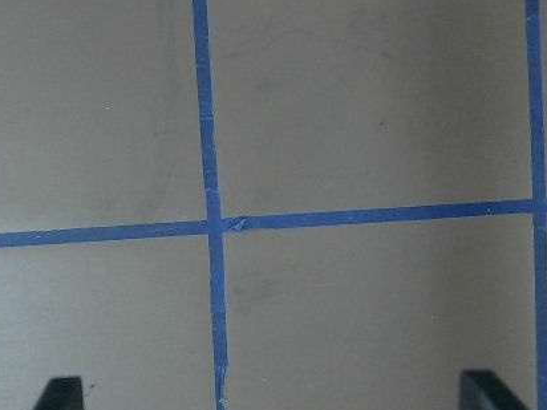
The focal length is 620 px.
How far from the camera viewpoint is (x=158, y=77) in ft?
1.39

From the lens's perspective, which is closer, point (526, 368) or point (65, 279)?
point (65, 279)

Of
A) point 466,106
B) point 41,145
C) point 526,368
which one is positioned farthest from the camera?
point 526,368

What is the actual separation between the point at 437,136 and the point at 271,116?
0.12 m

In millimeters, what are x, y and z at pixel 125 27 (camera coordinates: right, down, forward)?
(-103, -123, 416)

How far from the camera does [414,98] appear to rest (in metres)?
0.45

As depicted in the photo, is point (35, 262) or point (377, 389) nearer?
point (35, 262)

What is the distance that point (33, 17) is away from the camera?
40.7 cm

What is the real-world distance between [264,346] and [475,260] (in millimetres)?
166

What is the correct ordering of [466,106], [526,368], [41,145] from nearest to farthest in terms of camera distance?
[41,145] → [466,106] → [526,368]

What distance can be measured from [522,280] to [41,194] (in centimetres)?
35.4

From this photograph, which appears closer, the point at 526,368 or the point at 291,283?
the point at 291,283

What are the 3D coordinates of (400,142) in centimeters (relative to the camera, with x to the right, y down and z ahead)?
(9.1, -4.5, 45.1)

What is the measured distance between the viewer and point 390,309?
465 mm

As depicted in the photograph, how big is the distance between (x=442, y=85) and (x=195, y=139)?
181 millimetres

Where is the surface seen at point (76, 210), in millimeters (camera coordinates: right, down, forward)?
(-139, 4, 427)

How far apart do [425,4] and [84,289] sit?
31.6cm

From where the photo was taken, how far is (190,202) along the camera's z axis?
0.44 m

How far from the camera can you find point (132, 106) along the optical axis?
1.389 ft

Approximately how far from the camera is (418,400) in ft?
1.56

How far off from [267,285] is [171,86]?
158mm

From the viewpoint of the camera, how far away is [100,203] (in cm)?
42.9

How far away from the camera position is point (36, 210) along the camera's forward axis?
1.391ft
